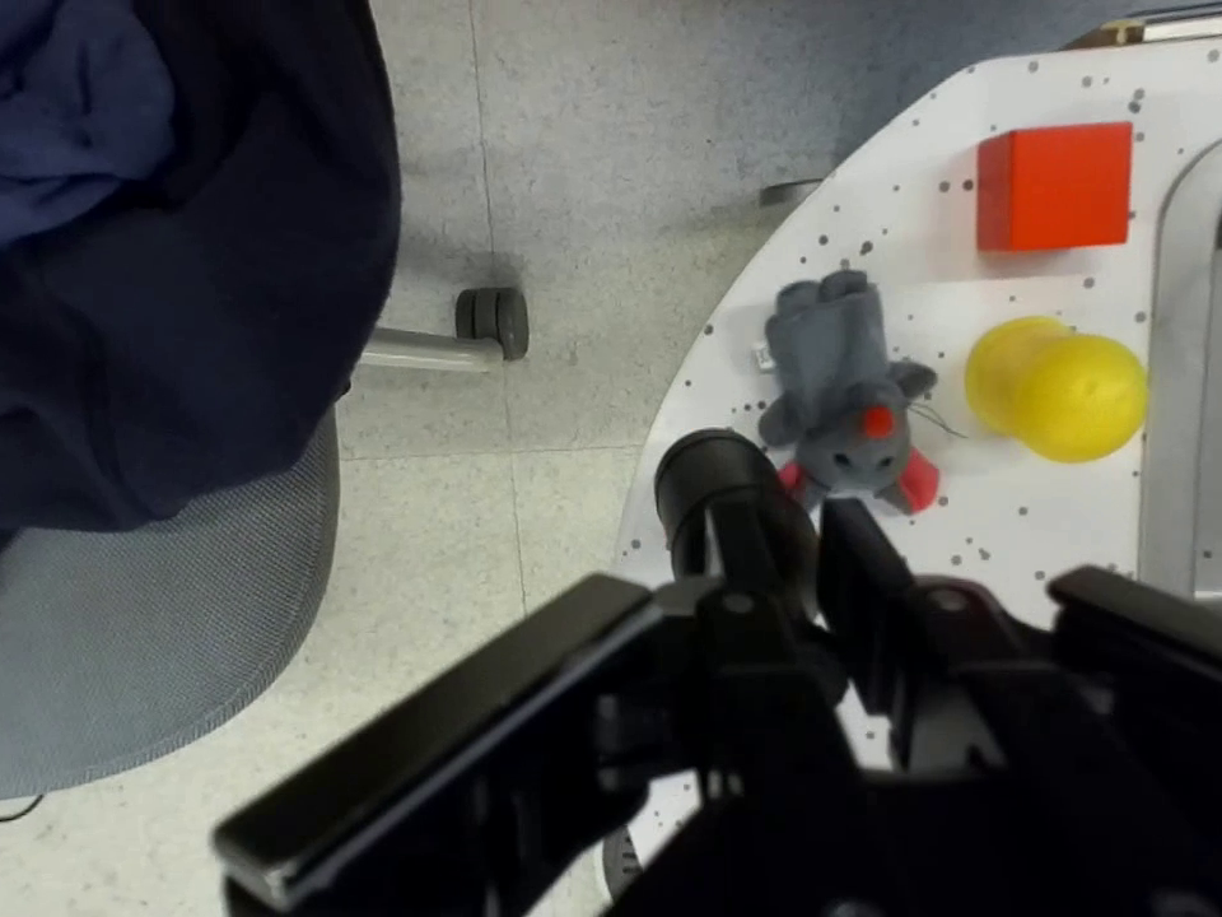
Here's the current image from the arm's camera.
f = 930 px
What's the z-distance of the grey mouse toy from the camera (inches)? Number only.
9.7

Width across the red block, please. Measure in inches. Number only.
1.4

